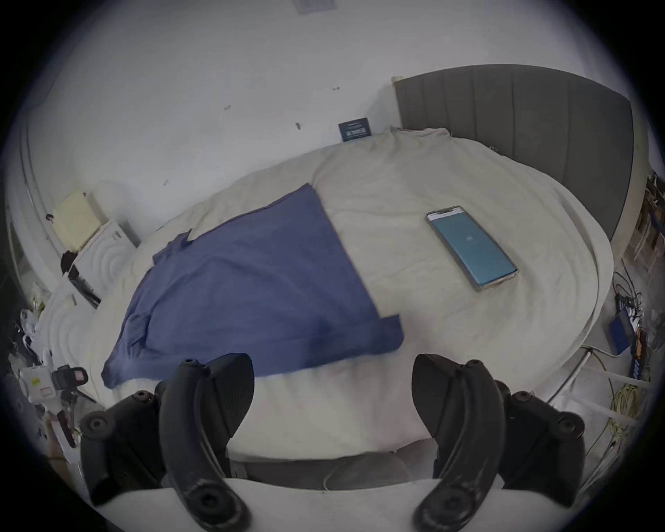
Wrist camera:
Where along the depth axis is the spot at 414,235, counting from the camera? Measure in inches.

~12 in

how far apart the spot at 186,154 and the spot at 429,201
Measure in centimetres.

~137 cm

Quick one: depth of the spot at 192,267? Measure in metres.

~0.42 m

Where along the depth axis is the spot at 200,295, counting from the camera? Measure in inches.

~13 in

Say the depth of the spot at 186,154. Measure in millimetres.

~885 mm

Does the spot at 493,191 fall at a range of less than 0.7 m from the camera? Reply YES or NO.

YES

